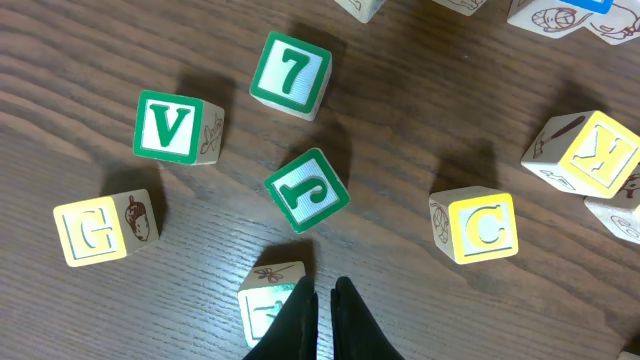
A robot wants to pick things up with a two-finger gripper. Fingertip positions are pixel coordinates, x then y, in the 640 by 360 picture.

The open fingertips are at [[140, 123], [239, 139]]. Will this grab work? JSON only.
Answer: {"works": true}

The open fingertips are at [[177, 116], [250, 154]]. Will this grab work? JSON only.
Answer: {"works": false, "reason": "finger_hits_object"}

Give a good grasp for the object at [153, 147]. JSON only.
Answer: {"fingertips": [[180, 179], [206, 84]]}

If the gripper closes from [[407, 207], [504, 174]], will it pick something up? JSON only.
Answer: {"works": true}

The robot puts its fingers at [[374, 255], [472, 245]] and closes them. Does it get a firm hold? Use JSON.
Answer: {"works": false, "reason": "finger_hits_object"}

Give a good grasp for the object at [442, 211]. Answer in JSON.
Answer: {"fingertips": [[461, 271], [464, 161]]}

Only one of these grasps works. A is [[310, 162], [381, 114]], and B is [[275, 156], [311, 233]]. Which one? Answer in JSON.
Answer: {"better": "B", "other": "finger_hits_object"}

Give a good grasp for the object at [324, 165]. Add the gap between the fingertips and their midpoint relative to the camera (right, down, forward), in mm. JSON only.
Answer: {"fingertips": [[268, 212], [352, 158]], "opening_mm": 53, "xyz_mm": [-6, 3, 171]}

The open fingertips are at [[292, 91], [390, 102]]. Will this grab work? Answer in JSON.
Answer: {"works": false, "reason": "finger_hits_object"}

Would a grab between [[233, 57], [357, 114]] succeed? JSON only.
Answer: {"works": true}

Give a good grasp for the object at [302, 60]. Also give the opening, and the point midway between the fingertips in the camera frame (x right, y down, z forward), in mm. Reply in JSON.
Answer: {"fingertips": [[247, 67], [344, 101]], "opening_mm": 53, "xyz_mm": [-14, -50, 167]}

